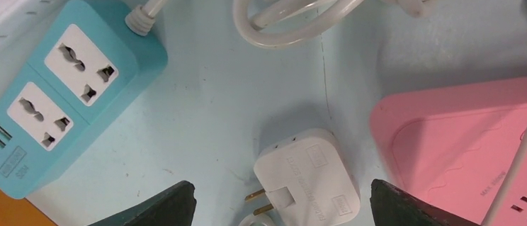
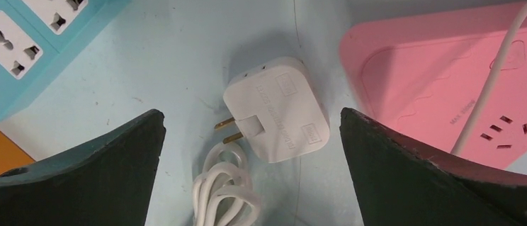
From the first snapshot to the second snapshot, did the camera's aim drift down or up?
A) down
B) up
A

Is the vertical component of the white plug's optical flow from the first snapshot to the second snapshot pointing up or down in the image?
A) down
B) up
B

